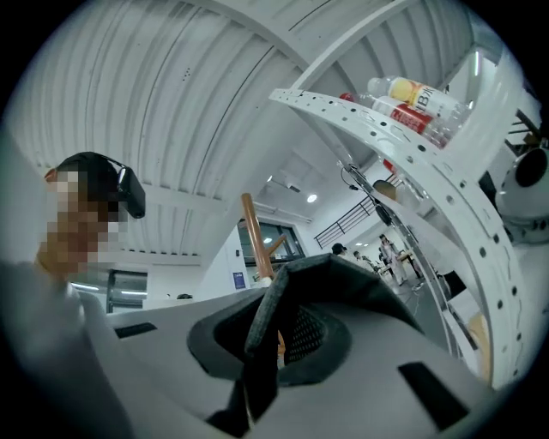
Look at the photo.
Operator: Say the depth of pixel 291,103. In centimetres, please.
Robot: roughly 27.3 centimetres
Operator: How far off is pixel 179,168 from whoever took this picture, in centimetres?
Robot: roughly 121.7 centimetres
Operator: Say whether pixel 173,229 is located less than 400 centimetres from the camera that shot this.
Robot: yes
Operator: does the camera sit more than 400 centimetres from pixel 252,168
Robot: no
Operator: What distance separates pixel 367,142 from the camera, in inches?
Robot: roughly 5.4 inches
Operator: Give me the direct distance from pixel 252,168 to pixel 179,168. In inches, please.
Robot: roughly 33.2 inches
